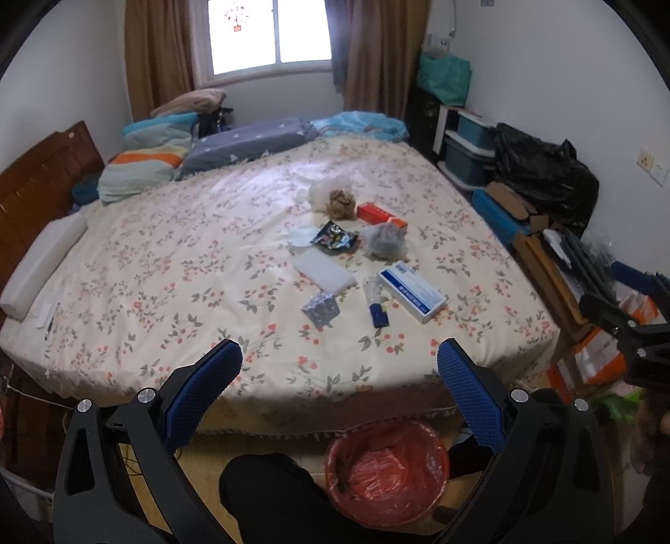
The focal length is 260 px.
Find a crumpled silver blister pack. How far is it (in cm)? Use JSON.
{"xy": [320, 310], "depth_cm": 44.6}
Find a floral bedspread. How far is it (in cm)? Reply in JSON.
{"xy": [168, 268], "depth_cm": 57.2}
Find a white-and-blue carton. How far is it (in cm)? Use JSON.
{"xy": [413, 291], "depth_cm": 46.8}
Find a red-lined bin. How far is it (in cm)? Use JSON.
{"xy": [387, 471], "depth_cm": 65.6}
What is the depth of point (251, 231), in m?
0.66
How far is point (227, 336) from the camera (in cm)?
43.5
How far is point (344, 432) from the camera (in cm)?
49.8
